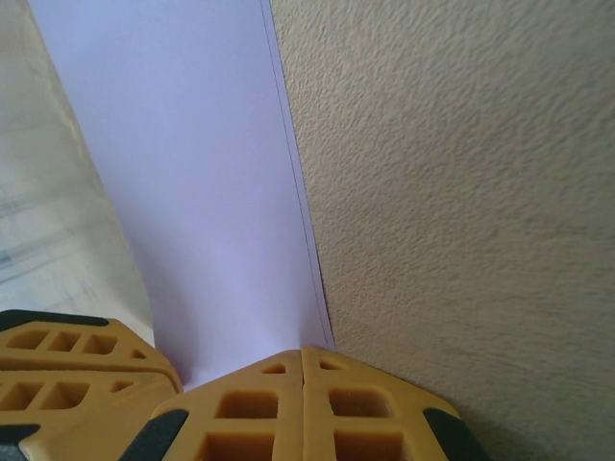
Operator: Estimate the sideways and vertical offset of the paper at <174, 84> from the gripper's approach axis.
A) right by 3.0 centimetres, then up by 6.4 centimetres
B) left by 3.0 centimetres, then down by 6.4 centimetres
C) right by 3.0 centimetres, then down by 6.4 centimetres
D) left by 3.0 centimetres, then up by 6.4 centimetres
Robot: D
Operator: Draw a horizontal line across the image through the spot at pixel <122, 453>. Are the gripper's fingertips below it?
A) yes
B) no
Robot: B
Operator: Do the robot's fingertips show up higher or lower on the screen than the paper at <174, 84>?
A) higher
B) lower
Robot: B
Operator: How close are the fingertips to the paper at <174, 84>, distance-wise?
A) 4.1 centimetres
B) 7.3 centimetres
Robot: B
